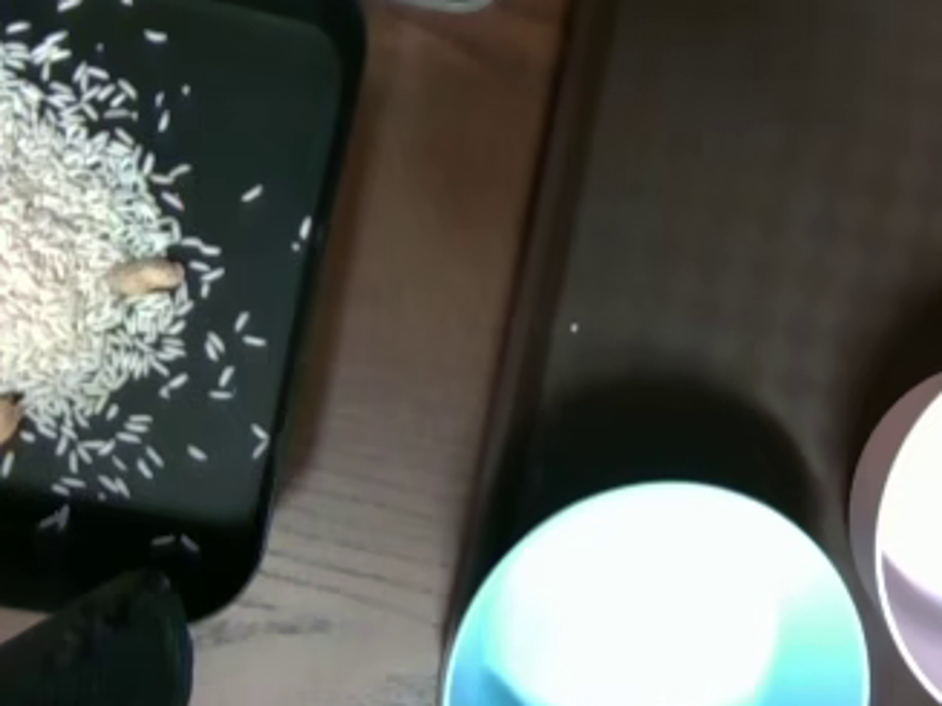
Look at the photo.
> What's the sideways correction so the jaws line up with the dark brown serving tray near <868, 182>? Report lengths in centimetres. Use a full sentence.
The side-to-side move that centers the gripper on the dark brown serving tray near <868, 182> is 9.9 cm right.
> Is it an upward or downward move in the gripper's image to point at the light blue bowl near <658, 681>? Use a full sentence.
The gripper, to aim squarely at the light blue bowl near <658, 681>, must move in the image down.
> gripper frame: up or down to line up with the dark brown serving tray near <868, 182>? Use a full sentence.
For pointing at the dark brown serving tray near <868, 182>, the required vertical shift in the gripper frame is down.
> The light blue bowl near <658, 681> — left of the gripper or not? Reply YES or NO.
NO.
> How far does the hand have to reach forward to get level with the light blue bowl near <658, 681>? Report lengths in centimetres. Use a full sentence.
The remaining forward travel before the fingers are even with the light blue bowl near <658, 681> is 14.0 cm.
